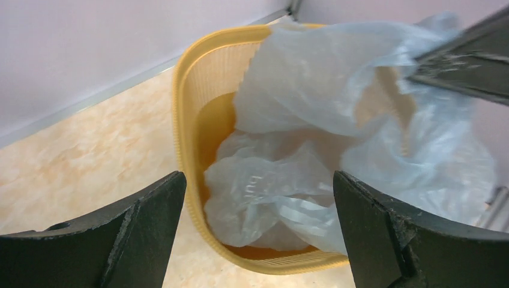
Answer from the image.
The approach depth from the fingertips to the trash bag at (328, 120) is about 8 cm.
In the left-right direction, the trash bag at (328, 120) is displaced from the claw by 6 cm to the right.
